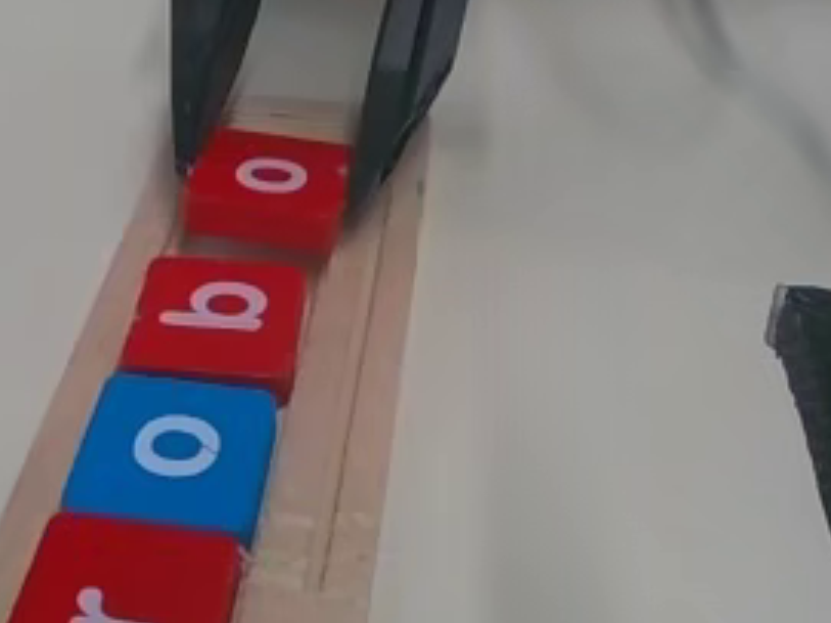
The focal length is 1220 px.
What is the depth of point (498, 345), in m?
0.232
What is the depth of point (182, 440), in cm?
20.0
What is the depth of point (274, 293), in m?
0.228
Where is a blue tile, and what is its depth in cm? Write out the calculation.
Pixel: (179, 449)
Opposite edges: (87, 435), (264, 469)
Span in the image = sqrt((264 - 87)**2 + (469 - 435)**2) = 180 px
Actual span ~ 3.0 cm
Distance from the camera = focal length * actual span / span in the image = 1220 * 3.0 / 180 = 20.3 cm
